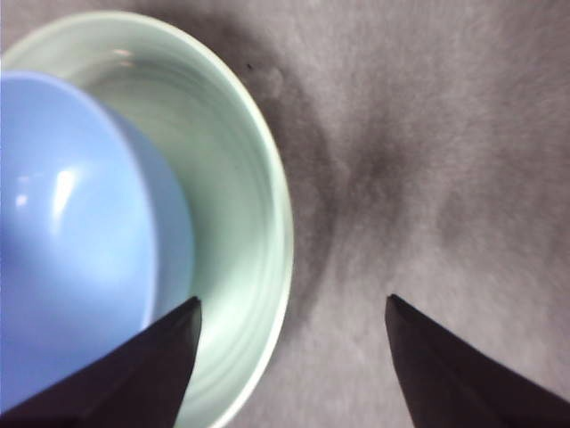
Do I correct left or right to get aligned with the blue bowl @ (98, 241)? That's left.
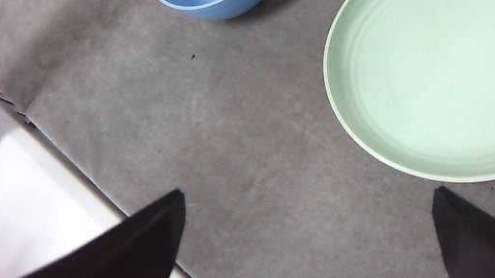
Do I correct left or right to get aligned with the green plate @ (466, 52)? That's right.
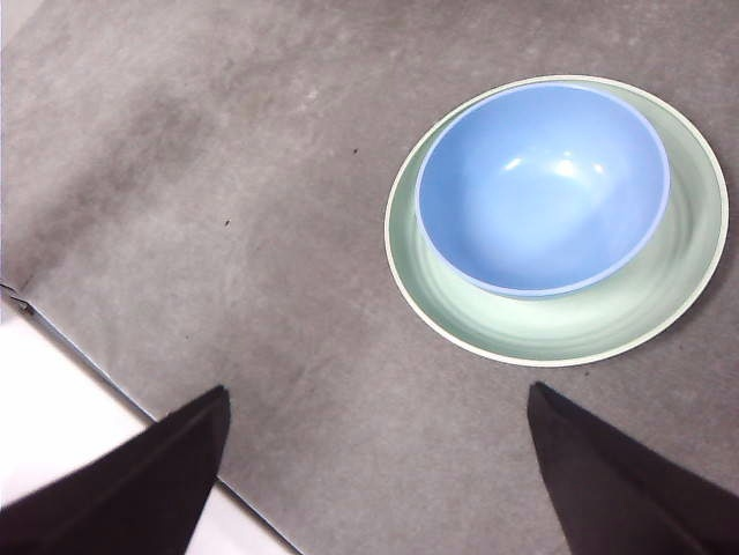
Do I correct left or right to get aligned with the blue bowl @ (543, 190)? That's right.
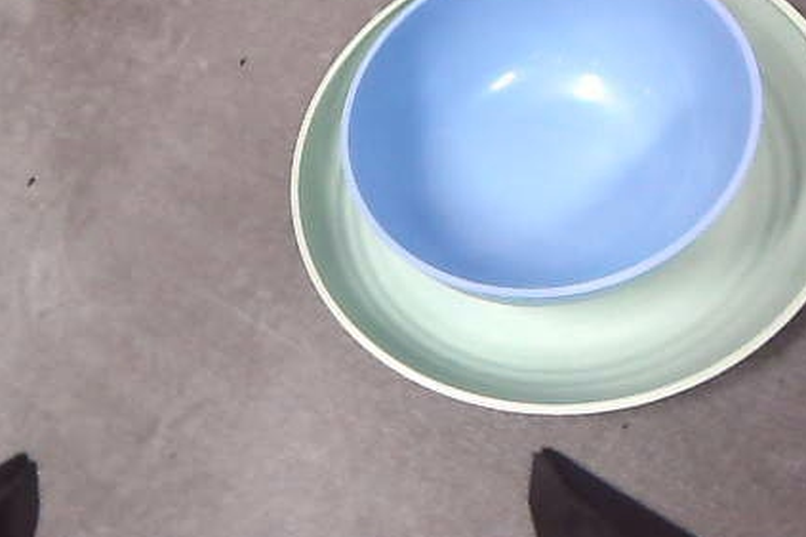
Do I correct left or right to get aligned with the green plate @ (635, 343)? That's right.
